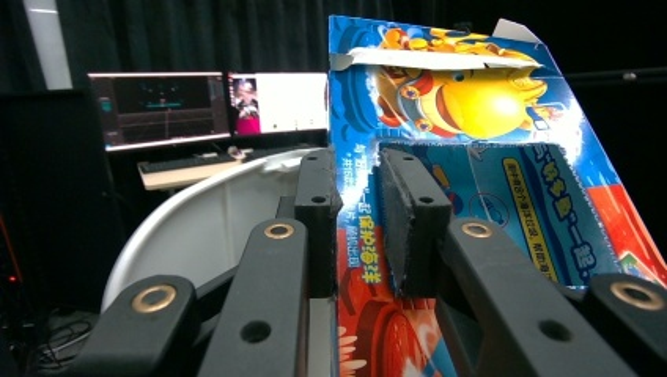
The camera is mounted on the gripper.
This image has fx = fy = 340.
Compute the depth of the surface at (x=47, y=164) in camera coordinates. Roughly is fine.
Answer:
The camera is 139 centimetres from the surface at (x=47, y=164).
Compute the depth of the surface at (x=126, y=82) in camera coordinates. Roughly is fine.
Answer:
The camera is 154 centimetres from the surface at (x=126, y=82).
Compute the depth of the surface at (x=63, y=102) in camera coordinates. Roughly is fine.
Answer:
The camera is 132 centimetres from the surface at (x=63, y=102).
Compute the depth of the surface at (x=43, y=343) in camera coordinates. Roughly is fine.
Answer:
The camera is 144 centimetres from the surface at (x=43, y=343).
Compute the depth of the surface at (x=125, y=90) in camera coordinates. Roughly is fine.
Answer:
The camera is 155 centimetres from the surface at (x=125, y=90).
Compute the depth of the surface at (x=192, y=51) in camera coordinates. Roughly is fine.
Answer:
The camera is 187 centimetres from the surface at (x=192, y=51).
